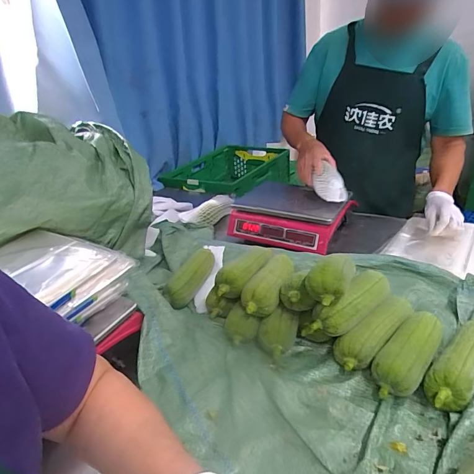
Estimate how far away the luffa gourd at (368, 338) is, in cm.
62.1
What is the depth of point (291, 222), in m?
1.025
